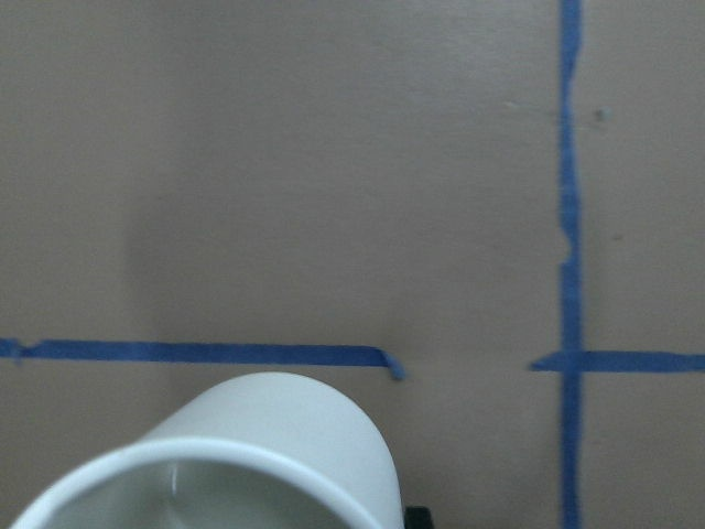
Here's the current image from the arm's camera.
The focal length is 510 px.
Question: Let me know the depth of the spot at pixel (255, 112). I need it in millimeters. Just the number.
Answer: 241

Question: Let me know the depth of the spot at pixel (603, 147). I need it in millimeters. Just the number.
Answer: 231

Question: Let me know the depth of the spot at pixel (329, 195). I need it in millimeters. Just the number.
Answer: 241

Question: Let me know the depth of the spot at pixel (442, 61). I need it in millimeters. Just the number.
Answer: 235

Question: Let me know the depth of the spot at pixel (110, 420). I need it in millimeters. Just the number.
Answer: 251

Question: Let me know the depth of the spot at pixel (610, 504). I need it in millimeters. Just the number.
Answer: 237

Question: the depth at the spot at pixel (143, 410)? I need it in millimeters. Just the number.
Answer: 250

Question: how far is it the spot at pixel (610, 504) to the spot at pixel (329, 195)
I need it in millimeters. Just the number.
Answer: 195

